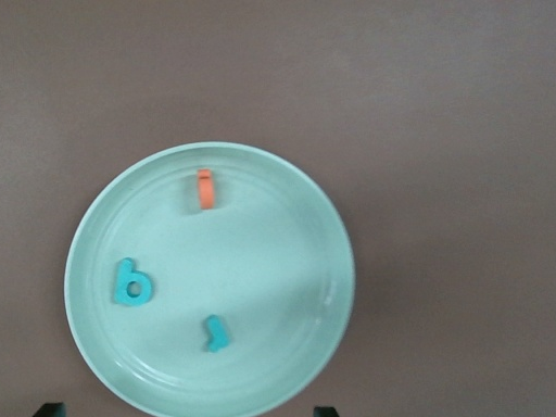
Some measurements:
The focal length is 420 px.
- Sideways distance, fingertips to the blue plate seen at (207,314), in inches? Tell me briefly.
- 0.1 inches right, more or less.
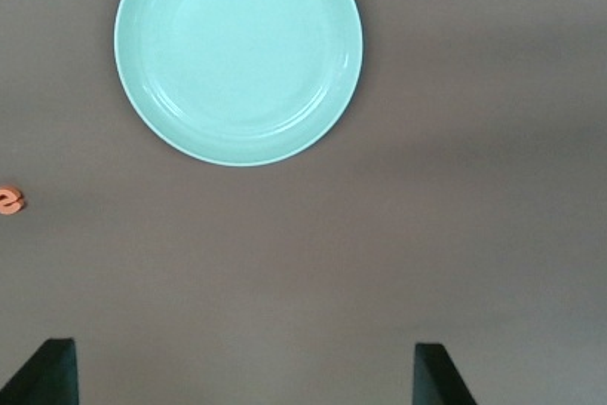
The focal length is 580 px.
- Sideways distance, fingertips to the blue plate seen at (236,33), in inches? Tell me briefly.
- 1.1 inches left, more or less.
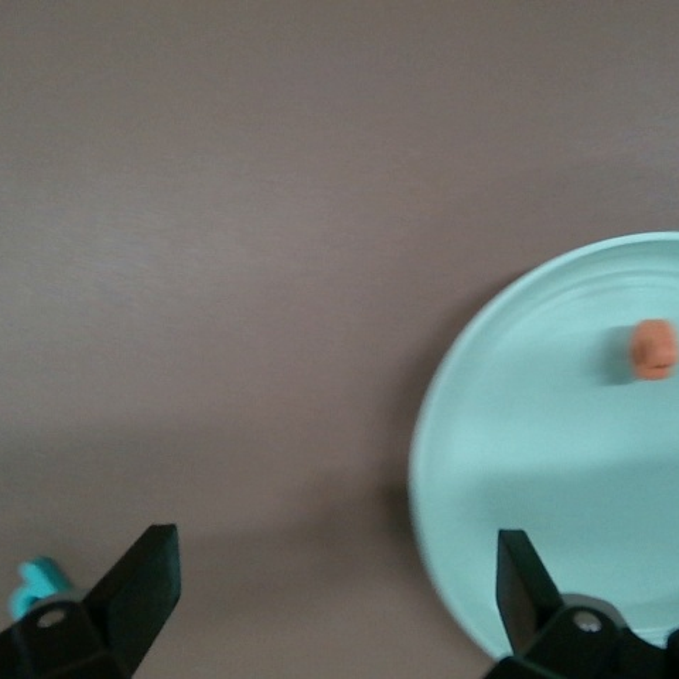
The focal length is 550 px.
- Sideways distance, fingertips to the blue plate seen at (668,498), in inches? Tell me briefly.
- 5.5 inches right, more or less.
